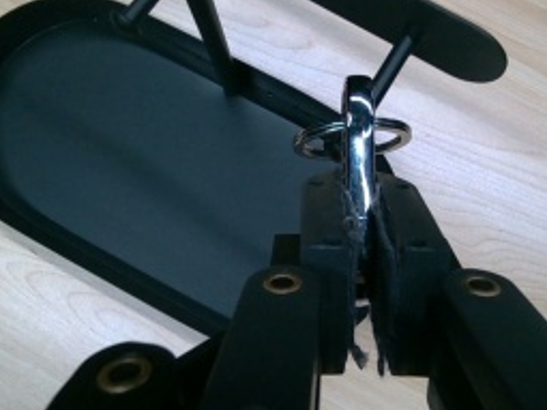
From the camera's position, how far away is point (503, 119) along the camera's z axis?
12.04 inches

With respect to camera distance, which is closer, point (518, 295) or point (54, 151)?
point (518, 295)

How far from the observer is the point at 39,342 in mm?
307

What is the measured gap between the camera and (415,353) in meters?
0.079

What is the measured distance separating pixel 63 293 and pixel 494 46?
11.44 inches

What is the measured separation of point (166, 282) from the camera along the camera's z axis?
304 mm

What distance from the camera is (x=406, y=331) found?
0.078 m

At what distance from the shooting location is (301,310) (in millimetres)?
68

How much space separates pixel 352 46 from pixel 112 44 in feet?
0.541

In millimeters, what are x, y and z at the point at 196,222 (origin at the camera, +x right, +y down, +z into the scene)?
(-49, 11, 307)

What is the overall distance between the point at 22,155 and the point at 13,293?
8.9 centimetres

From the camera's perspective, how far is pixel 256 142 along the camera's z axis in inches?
12.25

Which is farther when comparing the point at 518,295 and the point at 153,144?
the point at 153,144

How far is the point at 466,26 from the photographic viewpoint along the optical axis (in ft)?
0.347

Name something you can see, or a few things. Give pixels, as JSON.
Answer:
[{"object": "small ring", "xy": [400, 134]}]

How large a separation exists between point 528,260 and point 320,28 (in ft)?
0.694

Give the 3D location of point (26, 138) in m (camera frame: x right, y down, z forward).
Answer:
(-0.162, -0.044, 0.323)

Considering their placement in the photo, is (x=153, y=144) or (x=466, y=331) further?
(x=153, y=144)
